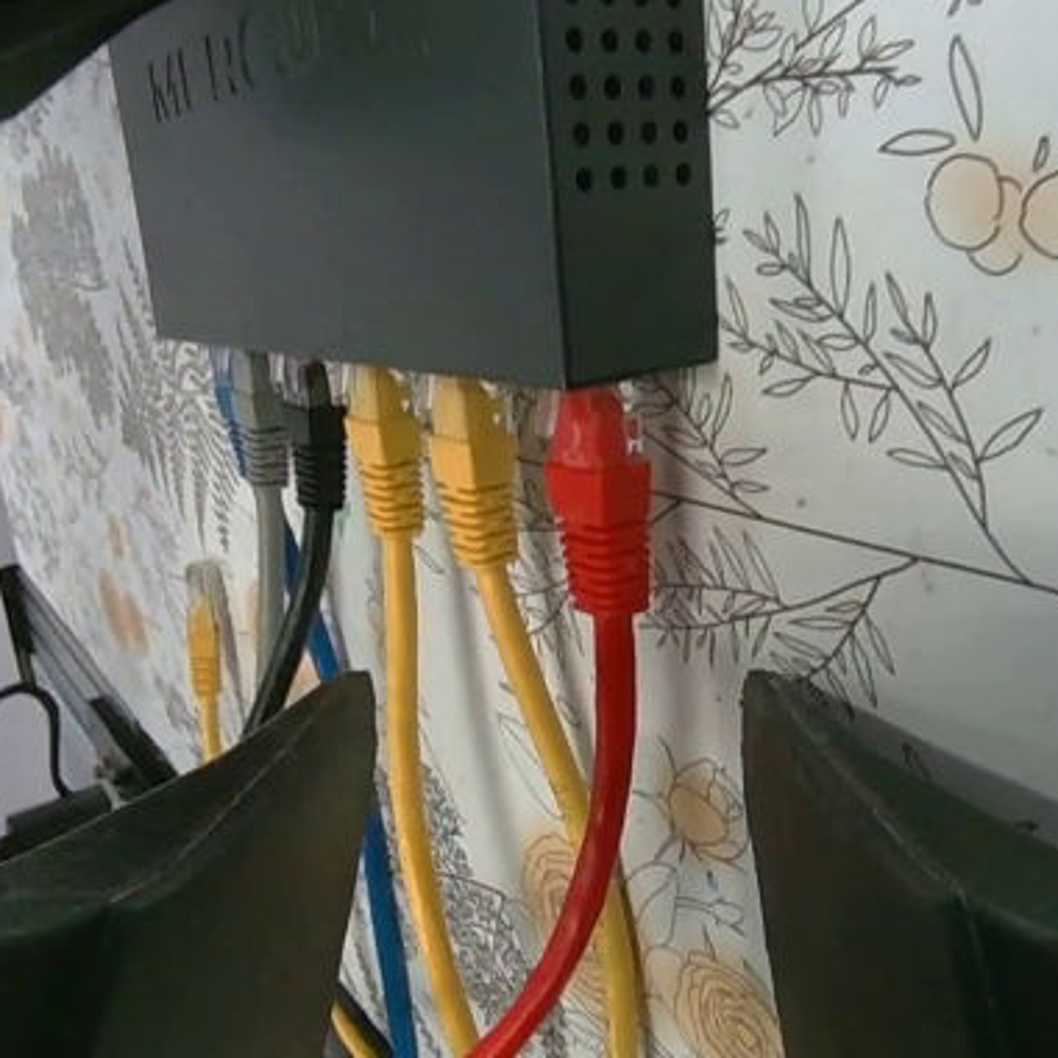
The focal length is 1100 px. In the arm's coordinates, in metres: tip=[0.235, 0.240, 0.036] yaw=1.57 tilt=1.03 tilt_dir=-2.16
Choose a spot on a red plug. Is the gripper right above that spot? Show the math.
Red plug: at (599, 505)
Where the gripper would land: (613, 678)
Error right in the picture ≈ 0.000 m
Error up in the picture ≈ 0.026 m
Picture right, in the arm's axes = (cos(yaw), sin(yaw)) = (cos(1.57), sin(1.57)) = (0.001, 1.000)
Picture up, in the arm's axes = (-sin(yaw), cos(yaw)) = (-1.000, 0.001)
Move = error right × picture right + error up × picture up = 0.000 × (0.001, 1.000) + 0.026 × (-1.000, 0.001) = (-0.026, 0.000) m
New position = tip + move = (0.235, 0.240) + (-0.026, 0.000) = (0.209, 0.240) m
Length of the move = √((-0.026)² + 0.000²) = 0.026 m
Lined up (within 0.02 m)? 0.026 ≥ 0.02, so no
